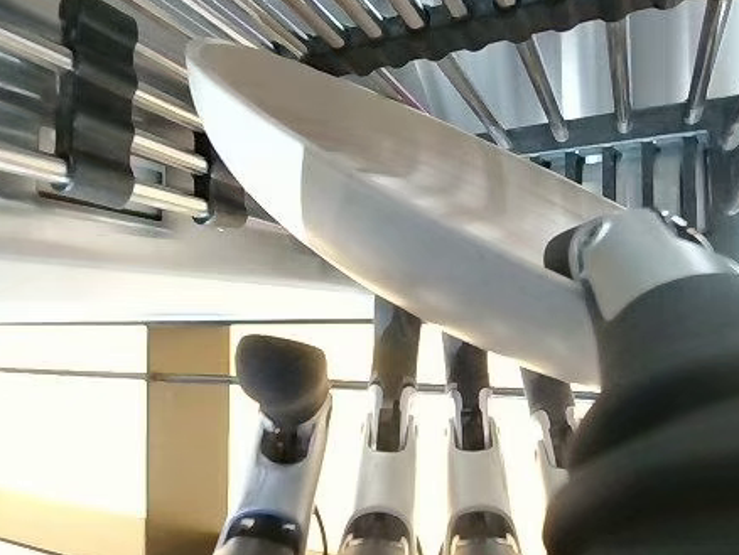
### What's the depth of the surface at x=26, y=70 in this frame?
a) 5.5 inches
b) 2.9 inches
a)

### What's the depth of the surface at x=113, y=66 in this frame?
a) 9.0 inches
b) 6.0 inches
b)

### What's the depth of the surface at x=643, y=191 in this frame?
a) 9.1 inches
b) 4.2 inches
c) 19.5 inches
a)

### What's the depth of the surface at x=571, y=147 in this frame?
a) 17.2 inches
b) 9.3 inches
b)

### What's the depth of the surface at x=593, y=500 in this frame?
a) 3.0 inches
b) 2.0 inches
b)

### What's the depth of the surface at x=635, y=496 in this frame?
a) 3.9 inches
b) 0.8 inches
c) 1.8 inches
c)

